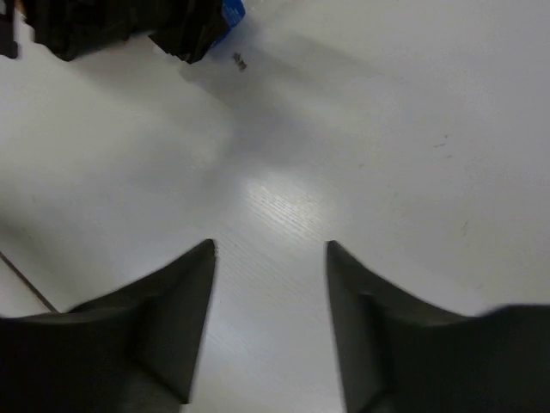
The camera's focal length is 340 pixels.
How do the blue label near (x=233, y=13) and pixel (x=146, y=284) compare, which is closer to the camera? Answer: pixel (x=146, y=284)
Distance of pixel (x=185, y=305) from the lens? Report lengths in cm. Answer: 10.7
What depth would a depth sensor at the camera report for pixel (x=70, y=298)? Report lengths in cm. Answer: 41.1
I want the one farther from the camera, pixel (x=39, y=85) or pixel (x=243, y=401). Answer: pixel (x=39, y=85)
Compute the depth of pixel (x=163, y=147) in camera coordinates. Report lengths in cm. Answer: 42.3
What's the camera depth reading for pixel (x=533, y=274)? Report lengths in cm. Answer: 29.8
